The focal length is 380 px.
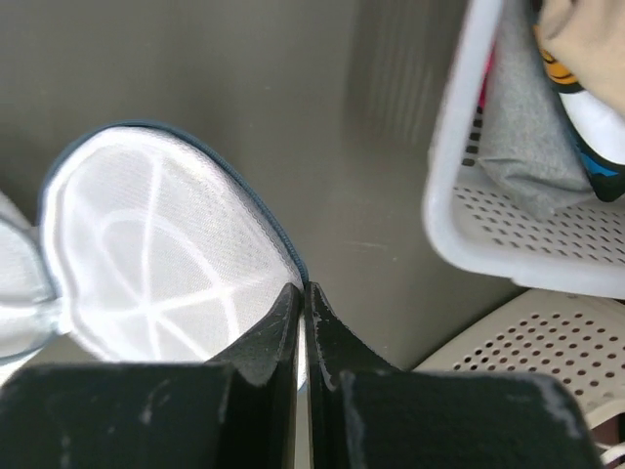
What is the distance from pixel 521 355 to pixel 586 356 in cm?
3.9

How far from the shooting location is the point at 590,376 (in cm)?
22.6

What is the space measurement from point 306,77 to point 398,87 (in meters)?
0.07

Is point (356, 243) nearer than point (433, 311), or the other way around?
point (356, 243)

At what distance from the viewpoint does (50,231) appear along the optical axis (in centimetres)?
20.5

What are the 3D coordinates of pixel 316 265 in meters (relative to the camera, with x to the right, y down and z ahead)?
(0.004, 0.022, 0.308)

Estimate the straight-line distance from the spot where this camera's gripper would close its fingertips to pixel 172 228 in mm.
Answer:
67

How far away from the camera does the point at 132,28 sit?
24.2 centimetres

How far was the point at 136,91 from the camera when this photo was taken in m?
0.25

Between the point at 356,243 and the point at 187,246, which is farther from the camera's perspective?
the point at 356,243

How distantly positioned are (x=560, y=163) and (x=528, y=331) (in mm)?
124

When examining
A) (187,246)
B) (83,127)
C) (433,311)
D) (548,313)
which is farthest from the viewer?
(433,311)

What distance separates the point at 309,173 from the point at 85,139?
0.16 metres

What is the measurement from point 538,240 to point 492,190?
0.200 feet

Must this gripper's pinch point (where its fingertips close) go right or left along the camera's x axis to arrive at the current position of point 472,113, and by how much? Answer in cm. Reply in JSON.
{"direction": "right", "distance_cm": 7.8}

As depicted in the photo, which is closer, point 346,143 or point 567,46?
point 567,46

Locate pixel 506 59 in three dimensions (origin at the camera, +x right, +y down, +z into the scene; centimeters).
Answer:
(10.4, -9.6, 20.3)

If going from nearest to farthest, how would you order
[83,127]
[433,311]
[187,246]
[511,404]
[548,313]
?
[511,404] → [187,246] → [83,127] → [548,313] → [433,311]

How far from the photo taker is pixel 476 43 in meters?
0.17

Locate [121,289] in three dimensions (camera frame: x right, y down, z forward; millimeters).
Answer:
(-101, 27, 201)

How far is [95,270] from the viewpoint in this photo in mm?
206

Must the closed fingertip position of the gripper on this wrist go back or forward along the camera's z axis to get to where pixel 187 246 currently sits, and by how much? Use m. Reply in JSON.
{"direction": "forward", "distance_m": 0.020}

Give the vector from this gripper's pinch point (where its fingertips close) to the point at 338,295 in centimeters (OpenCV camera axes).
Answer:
(2.5, 2.8, 17.0)

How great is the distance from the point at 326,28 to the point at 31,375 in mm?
269

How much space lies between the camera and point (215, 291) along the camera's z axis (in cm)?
17.0

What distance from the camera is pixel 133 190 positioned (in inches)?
6.86

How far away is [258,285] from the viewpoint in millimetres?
156
